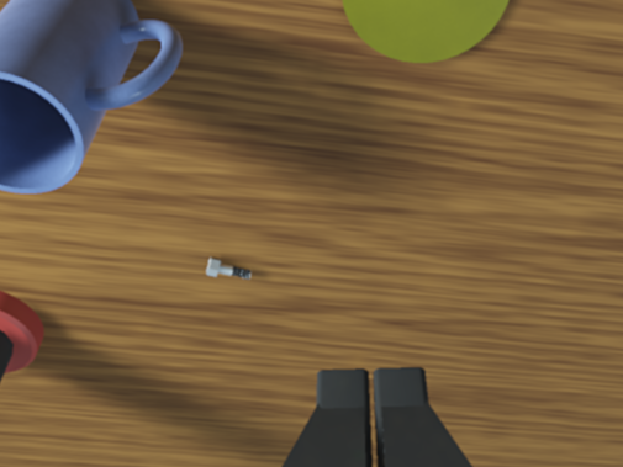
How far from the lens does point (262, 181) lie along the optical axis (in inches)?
18.19

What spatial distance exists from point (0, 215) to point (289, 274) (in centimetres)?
20.8

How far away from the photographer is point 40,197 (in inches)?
18.82

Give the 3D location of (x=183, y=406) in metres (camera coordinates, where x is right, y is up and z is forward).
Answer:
(-0.118, -0.159, 0.647)

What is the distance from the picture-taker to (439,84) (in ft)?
1.333

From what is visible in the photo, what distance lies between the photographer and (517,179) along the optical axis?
45.3 centimetres

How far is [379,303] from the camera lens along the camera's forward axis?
1.780 feet

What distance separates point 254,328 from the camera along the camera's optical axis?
0.567m

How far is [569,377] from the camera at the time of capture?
602 millimetres

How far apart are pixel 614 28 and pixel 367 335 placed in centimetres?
30.5

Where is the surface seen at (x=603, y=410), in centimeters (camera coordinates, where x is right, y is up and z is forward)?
(27.2, -16.5, 63.6)

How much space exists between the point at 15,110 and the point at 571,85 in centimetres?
31.3

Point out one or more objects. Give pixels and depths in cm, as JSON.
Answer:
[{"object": "mug", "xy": [56, 58], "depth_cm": 30.3}, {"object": "bolt", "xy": [226, 269], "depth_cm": 50.8}]

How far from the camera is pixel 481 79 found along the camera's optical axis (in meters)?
0.403
